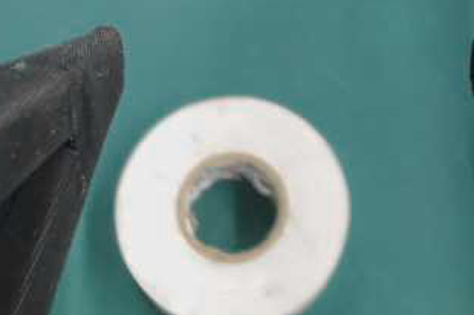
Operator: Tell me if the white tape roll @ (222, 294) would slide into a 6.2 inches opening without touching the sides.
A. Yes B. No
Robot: A
